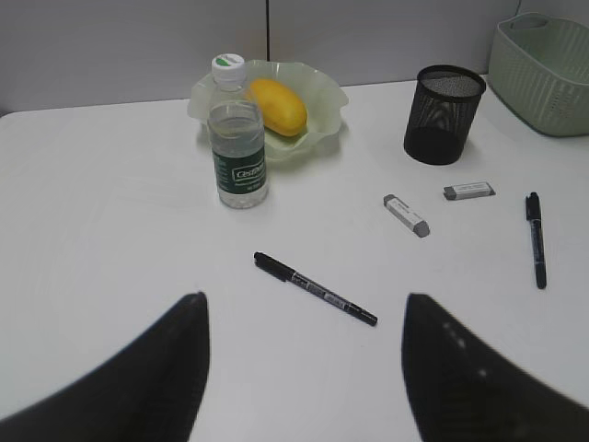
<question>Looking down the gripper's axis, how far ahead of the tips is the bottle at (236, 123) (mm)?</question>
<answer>353 mm</answer>
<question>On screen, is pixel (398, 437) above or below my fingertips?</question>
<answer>below</answer>
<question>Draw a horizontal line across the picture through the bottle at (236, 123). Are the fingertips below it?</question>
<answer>yes</answer>
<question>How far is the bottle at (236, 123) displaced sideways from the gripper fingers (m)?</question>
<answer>0.064 m to the left</answer>
